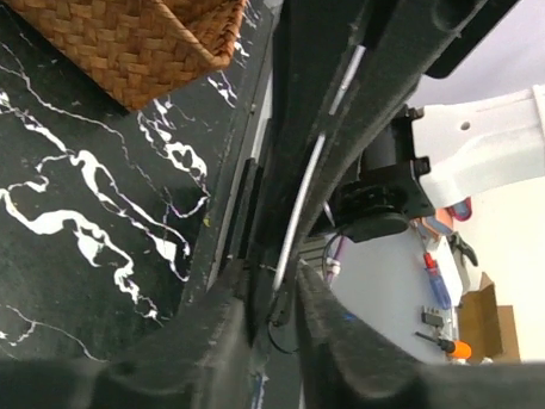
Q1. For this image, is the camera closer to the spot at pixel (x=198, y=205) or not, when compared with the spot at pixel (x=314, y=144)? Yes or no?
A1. no

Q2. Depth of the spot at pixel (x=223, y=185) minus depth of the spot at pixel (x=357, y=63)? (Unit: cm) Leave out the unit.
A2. 29.8

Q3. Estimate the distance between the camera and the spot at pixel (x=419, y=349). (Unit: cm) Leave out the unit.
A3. 69.5

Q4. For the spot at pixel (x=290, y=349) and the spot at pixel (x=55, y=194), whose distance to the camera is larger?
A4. spot at pixel (x=290, y=349)

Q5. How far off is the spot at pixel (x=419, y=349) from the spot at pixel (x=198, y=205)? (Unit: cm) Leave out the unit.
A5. 44.4

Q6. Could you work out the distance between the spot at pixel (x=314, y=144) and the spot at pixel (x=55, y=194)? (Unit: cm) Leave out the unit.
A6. 20.3

